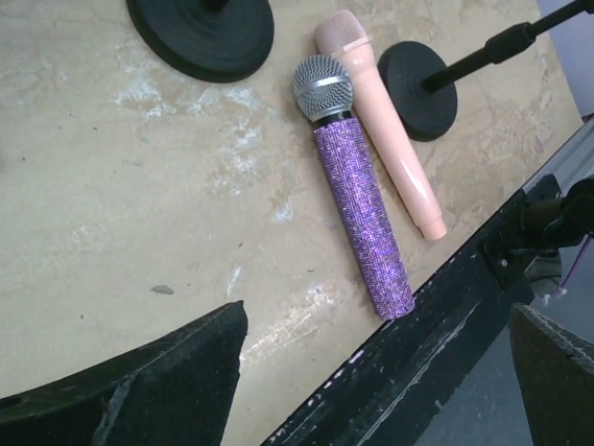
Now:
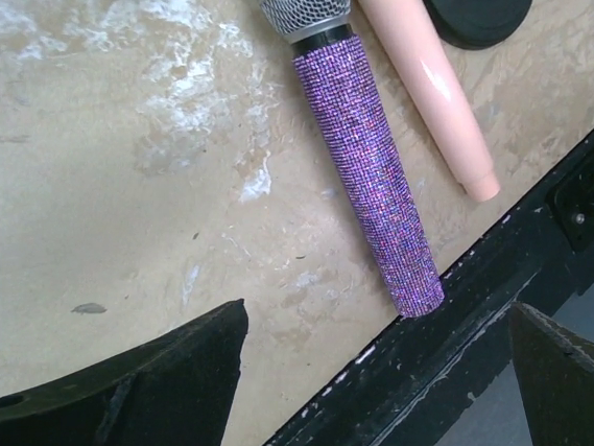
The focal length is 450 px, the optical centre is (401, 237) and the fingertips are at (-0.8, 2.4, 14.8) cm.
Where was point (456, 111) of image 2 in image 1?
[416, 174]
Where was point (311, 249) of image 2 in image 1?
[318, 265]
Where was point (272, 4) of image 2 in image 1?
[307, 95]
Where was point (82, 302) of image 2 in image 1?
[159, 284]
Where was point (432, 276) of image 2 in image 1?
[406, 293]
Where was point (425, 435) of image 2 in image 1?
[404, 435]
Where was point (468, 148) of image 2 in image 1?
[424, 200]
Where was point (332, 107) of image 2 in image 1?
[340, 160]
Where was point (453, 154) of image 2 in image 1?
[414, 204]
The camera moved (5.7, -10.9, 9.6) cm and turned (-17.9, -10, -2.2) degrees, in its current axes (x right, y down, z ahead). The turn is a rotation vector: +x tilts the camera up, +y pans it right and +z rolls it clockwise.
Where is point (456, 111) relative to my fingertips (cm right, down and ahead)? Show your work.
Match in image 1: (416, 174)
Lens distortion: small
Without the rotation = (416, 174) rotated by (17.9, 10, 2.2) degrees = (508, 17)
Disparity in y = 17 - 111 = -94 px
Pixels from centre = 17 - 237 = -220 px
Depth = (focal length * move down - pixels from centre * move ahead) / disparity = (450 * (-10.9) - (-220) * 9.6) / (-94) = (-4905 - (-2112)) / (-94) = -2793 / (-94) = 29.7 cm
Right of the camera = (x - centre x) * depth / focal length = (456 - 401) * 29.7 / 450 = 3.6 cm
Down from the camera = (y - centre y) * depth / focal length = (111 - 237) * 29.7 / 450 = -8.3 cm
Offset = (right, down, depth) - fingertips = (3.6, -8.3, 29.7) - (-0.8, 2.4, 14.8) = (4.4, -10.7, 14.9) cm
Would the fingertips close on that exact spot? no
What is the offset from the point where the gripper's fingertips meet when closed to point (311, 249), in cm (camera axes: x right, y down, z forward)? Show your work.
Match in image 1: (318, 265)
Lens distortion: small
Without the rotation = (318, 265) rotated by (17.9, 10, 2.2) degrees = (399, 121)
Disparity in y = 121 - 249 = -128 px
Pixels from centre = 121 - 237 = -116 px
Depth = (focal length * move down - pixels from centre * move ahead) / disparity = (450 * (-10.9) - (-116) * 9.6) / (-128) = (-4905 - (-1113.6)) / (-128) = -3791.4 / (-128) = 29.6 cm
Right of the camera = (x - centre x) * depth / focal length = (311 - 401) * 29.6 / 450 = -5.9 cm
Down from the camera = (y - centre y) * depth / focal length = (249 - 237) * 29.6 / 450 = 0.8 cm
Offset = (right, down, depth) - fingertips = (-5.9, 0.8, 29.6) - (-0.8, 2.4, 14.8) = (-5.1, -1.6, 14.8) cm
Would the fingertips close on that exact spot? no
